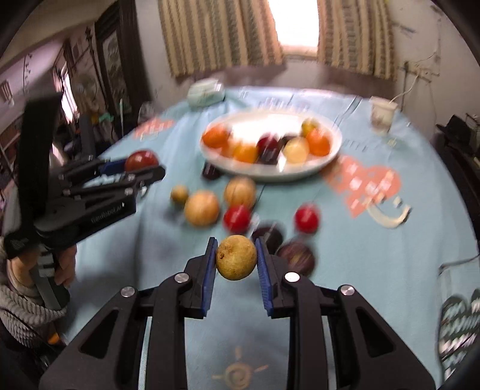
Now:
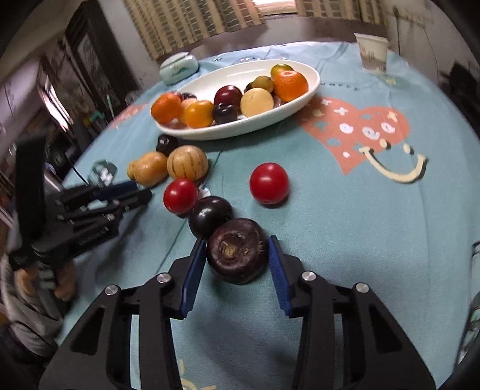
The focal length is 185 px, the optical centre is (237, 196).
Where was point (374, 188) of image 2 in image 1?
[372, 228]
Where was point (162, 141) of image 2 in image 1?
[208, 168]
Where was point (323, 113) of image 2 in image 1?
[340, 168]
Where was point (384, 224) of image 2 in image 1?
[378, 251]
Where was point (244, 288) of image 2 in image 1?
hidden
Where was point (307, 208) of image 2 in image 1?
[329, 238]
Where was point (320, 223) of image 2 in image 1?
[338, 248]
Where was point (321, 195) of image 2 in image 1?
[338, 230]
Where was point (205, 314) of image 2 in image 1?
[261, 309]
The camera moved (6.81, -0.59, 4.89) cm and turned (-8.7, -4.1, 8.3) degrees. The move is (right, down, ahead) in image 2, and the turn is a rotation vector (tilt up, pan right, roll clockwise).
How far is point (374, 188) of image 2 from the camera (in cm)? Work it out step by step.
Same point in image 1: (372, 228)
Lens distortion: too large to triangulate
Estimated depth ≈ 12.1 cm
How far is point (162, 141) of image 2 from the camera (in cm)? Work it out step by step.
Same point in image 1: (208, 168)
Lens distortion: too large to triangulate
Estimated depth ≈ 22.5 cm
